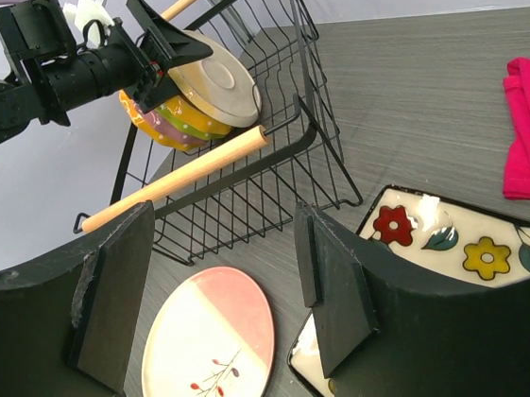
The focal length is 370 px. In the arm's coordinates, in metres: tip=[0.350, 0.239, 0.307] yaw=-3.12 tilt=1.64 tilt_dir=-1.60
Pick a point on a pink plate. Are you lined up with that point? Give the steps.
Pink plate: at (209, 345)
Going straight down, the gripper lands at: (421, 382)
Offset right in the image ~ -0.232 m
Offset up in the image ~ 0.076 m
Image right, in the arm's axes = (cos(yaw), sin(yaw)) = (cos(-3.12), sin(-3.12)) = (-1.000, -0.022)
Image up, in the arm's axes = (-sin(yaw), cos(yaw)) = (0.022, -1.000)
Move = offset right * image right + offset up * image up = -0.232 * (-1.000, -0.022) + 0.076 * (0.022, -1.000) = (0.234, -0.071) m
New position = tip + move = (0.350, 0.239) + (0.234, -0.071) = (0.584, 0.168) m
Length of the move = sqrt(0.234**2 + (-0.071)**2) = 0.245 m
Lined up (within 0.02 m)? 0.245 >= 0.02, so no
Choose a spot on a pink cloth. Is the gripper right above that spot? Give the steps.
Pink cloth: at (514, 165)
Going straight down, the gripper lands at: (421, 382)
Offset right in the image ~ 0.150 m
Offset up in the image ~ 0.161 m
Image right, in the arm's axes = (cos(yaw), sin(yaw)) = (cos(-3.12), sin(-3.12)) = (-1.000, -0.022)
Image up, in the arm's axes = (-sin(yaw), cos(yaw)) = (0.022, -1.000)
Move = offset right * image right + offset up * image up = 0.150 * (-1.000, -0.022) + 0.161 * (0.022, -1.000) = (-0.146, -0.164) m
New position = tip + move = (0.350, 0.239) + (-0.146, -0.164) = (0.204, 0.075) m
Length of the move = sqrt((-0.146)**2 + (-0.164)**2) = 0.220 m
Lined up (within 0.02 m)? 0.220 >= 0.02, so no
